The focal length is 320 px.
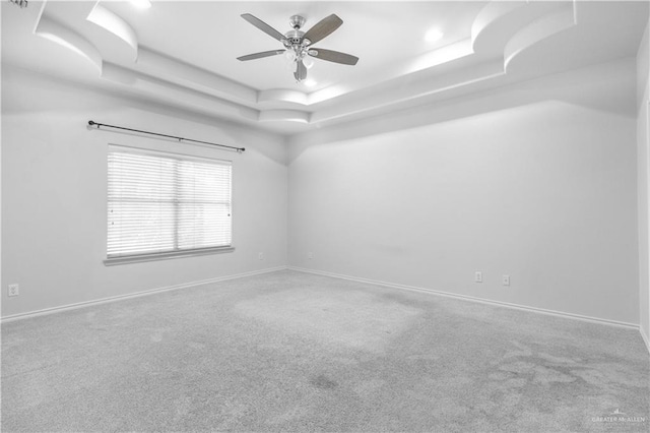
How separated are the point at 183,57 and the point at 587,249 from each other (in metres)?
5.06

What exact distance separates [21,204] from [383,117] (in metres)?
4.71

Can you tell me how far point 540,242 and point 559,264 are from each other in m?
0.29

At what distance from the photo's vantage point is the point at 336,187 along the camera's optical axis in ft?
18.6

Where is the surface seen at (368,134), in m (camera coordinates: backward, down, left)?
(-5.25, -1.35, -0.71)

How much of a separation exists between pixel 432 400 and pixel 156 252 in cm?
411

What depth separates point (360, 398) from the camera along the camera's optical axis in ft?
6.38

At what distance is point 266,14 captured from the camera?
3.04m

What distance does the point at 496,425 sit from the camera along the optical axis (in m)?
1.70

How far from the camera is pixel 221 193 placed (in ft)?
17.9

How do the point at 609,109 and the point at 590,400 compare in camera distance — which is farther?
the point at 609,109

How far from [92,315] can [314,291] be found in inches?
104

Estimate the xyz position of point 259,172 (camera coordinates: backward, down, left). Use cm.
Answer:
(-598, -83, 123)

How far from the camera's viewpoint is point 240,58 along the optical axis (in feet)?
10.0

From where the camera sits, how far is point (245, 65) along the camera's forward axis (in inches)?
160

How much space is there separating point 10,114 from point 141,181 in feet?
4.75

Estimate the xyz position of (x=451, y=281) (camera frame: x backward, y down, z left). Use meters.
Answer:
(-4.34, 0.88, -1.72)

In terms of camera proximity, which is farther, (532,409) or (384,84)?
(384,84)

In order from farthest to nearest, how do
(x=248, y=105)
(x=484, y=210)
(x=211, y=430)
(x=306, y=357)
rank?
(x=248, y=105) → (x=484, y=210) → (x=306, y=357) → (x=211, y=430)

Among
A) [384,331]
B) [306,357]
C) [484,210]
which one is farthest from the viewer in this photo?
[484,210]

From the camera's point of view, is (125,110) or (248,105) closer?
(125,110)

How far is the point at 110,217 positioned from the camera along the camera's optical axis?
4.14 meters

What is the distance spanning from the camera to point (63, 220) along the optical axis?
3.73m
